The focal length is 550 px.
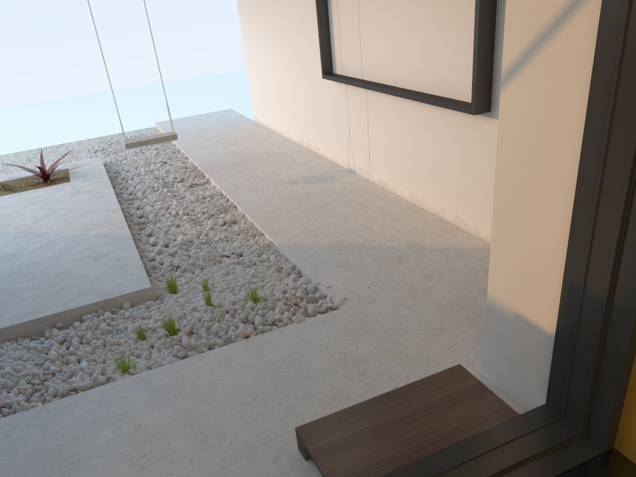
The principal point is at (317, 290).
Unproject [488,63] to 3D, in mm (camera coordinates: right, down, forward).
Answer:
(875, -1164, 2816)

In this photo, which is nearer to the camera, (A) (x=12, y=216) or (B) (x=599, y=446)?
(B) (x=599, y=446)

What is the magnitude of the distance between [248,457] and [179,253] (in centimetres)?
189

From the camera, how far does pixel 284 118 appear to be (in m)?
5.90

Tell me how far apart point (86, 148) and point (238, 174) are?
2832 millimetres

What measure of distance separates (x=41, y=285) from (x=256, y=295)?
52.5 inches

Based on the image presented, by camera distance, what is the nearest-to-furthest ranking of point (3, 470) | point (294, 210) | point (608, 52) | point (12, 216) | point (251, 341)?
point (608, 52) → point (3, 470) → point (251, 341) → point (294, 210) → point (12, 216)

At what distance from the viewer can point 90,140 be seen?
7.07m

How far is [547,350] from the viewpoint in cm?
183

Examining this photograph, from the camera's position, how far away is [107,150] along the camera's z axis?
6314 mm

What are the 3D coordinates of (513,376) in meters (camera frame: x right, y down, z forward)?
(0.73, 0.32, 2.04)

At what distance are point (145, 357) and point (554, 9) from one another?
7.07 feet

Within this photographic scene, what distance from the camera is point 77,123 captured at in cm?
1169

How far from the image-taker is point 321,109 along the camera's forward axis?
4.95m

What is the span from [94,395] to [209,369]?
0.50 meters

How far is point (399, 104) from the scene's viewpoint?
3752mm

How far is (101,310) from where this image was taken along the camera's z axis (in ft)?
9.79

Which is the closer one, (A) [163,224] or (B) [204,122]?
(A) [163,224]

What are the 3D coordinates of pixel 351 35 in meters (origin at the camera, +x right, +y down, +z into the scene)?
(0.25, -1.88, 4.03)

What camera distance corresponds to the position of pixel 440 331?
2525 millimetres

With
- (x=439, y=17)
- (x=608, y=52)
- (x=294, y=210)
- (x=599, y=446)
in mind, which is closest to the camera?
(x=608, y=52)

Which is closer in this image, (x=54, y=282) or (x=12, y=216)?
(x=54, y=282)

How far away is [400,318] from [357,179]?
214 centimetres
